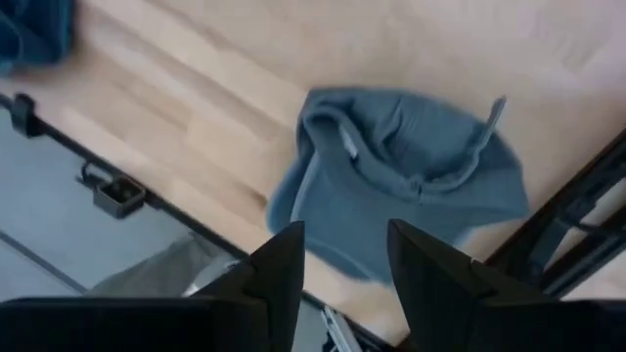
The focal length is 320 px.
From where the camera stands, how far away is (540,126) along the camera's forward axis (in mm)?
311

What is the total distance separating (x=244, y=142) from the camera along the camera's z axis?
0.39 meters

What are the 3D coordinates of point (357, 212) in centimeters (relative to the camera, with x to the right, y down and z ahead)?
(4.9, 4.0, 36.4)

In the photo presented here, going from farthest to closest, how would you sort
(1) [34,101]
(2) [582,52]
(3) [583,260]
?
1. (1) [34,101]
2. (3) [583,260]
3. (2) [582,52]

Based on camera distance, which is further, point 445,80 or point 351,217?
point 351,217

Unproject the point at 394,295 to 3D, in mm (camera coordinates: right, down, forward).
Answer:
(109, 160, 427)

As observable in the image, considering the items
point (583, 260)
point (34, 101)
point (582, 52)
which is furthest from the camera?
point (34, 101)

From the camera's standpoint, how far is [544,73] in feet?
0.96

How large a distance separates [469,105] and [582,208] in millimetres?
154

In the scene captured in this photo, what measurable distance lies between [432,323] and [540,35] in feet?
1.05

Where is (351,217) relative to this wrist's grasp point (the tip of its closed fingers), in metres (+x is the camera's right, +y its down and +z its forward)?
(0.033, 0.028, 0.263)

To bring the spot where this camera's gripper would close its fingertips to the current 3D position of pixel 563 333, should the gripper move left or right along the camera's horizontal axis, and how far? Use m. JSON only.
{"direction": "right", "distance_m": 0.021}

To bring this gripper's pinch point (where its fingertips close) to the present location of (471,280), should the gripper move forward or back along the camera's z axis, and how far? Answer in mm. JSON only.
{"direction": "back", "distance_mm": 46}

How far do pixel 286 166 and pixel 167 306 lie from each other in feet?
1.17

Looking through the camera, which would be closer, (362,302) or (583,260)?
(583,260)

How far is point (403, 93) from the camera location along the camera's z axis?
0.953 ft

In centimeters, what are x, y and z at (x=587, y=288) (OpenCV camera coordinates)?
(30.6, 12.4, 35.0)

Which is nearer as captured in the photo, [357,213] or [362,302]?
[357,213]

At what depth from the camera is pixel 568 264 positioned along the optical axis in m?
0.34

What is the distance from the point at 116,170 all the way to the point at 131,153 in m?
0.04

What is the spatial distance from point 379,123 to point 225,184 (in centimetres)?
22.1

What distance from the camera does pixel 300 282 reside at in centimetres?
9.4

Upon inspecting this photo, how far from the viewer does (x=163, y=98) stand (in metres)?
0.39

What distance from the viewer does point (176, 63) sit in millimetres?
371

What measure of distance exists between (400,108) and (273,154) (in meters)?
0.16

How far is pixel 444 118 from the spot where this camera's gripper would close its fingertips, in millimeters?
217

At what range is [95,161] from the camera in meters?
0.45
